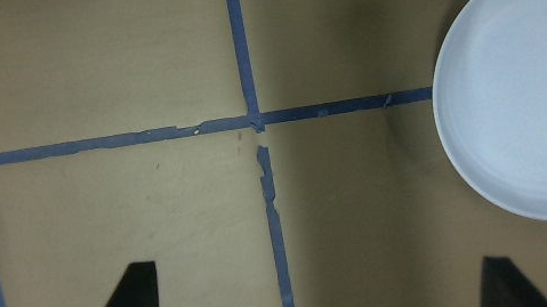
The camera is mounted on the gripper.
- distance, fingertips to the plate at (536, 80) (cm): 31.8
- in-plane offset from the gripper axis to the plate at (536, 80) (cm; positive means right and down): (18.8, -3.0)
